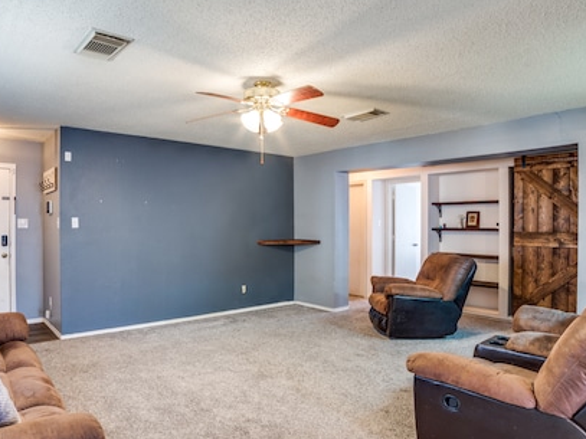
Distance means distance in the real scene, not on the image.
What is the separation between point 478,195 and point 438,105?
2915mm

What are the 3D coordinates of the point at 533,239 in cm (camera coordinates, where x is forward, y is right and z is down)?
(591, 296, 26)

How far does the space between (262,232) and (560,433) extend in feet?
15.6

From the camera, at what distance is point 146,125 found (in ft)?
14.9

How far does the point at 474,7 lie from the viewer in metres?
2.31

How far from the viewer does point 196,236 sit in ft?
18.4

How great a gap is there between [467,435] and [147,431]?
1747mm

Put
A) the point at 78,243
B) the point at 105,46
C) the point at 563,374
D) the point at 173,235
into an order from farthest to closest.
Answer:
the point at 173,235, the point at 78,243, the point at 105,46, the point at 563,374

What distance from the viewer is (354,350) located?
435cm

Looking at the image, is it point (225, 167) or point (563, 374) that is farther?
point (225, 167)

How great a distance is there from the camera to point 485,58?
9.85ft

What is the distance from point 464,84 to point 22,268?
5223mm

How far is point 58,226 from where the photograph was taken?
14.5 ft

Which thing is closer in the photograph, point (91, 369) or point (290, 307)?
point (91, 369)

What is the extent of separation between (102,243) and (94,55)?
107 inches

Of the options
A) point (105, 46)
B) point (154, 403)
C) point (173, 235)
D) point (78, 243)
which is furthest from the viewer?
point (173, 235)

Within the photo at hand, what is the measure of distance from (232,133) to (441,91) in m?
2.34

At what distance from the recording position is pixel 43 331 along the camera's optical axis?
15.3 feet

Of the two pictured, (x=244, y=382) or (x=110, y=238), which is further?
(x=110, y=238)

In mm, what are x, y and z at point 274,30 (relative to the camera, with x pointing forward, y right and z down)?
(2397, -116, -1044)

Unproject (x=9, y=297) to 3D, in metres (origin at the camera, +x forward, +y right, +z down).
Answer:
(4.92, -3.55, 0.97)

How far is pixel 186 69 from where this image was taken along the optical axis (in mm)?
2894

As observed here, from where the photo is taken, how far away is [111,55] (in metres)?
2.57
